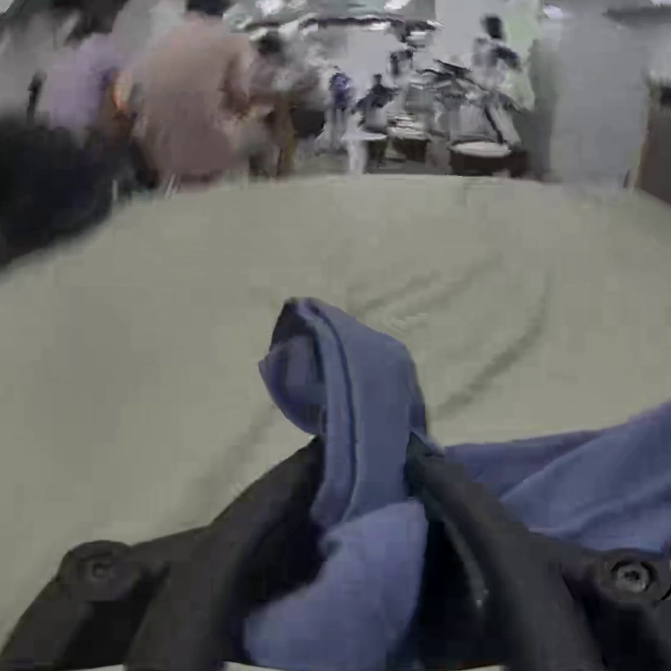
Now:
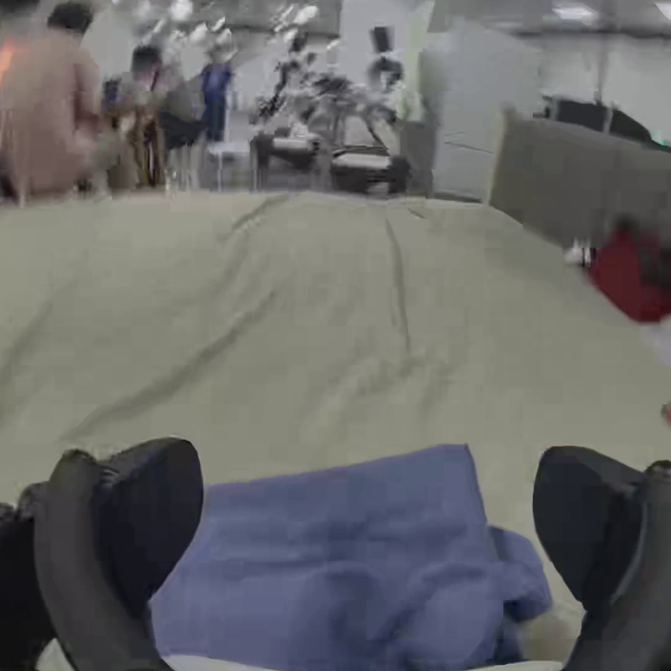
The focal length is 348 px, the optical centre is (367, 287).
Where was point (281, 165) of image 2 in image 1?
[396, 155]
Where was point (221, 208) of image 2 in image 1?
[421, 188]
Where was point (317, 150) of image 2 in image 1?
[429, 140]
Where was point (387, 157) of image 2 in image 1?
[506, 145]
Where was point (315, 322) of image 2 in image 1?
[588, 288]
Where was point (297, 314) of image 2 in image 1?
[572, 282]
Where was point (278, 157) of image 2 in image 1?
[393, 147]
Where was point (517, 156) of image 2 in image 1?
[661, 147]
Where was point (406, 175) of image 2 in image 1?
[524, 162]
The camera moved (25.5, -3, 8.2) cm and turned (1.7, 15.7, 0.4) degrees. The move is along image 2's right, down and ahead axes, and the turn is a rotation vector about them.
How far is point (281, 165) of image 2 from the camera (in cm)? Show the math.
Match in image 1: (396, 155)
Lens distortion: too large to triangulate
Depth ≈ 350.6 cm
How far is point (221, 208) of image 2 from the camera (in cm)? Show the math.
Match in image 1: (421, 188)
Lens distortion: too large to triangulate
Depth ≈ 75.0 cm
